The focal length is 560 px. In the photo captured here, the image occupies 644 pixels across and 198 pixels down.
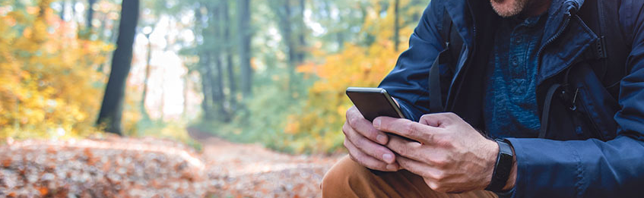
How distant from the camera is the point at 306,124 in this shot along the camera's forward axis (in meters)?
15.6

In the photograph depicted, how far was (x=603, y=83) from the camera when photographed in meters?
1.65

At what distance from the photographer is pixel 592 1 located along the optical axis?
5.46 feet

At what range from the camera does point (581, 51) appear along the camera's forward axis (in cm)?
160

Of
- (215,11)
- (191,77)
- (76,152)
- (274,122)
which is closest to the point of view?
(76,152)

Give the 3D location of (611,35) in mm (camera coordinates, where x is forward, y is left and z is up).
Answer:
(1603, -859, 190)

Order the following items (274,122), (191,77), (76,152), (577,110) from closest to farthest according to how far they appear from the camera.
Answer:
1. (577,110)
2. (76,152)
3. (274,122)
4. (191,77)

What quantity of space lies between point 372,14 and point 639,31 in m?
13.9

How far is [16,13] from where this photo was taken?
11.1 metres

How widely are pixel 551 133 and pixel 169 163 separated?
8.48m

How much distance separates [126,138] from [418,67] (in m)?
12.0

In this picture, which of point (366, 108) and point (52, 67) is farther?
point (52, 67)

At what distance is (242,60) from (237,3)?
9.01ft

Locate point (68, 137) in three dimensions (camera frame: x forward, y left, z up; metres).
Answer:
(10.92, 4.75, -0.74)

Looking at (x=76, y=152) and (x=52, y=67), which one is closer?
(x=76, y=152)

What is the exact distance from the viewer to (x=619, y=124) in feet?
4.79

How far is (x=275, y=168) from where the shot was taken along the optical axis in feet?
33.3

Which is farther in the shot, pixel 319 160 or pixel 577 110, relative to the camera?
pixel 319 160

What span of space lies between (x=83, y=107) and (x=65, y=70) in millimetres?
1003

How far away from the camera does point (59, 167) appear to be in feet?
22.6

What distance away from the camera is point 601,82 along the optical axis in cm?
163

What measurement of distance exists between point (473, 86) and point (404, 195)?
482 mm

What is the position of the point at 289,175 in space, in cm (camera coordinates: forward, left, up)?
(841, 48, -116)
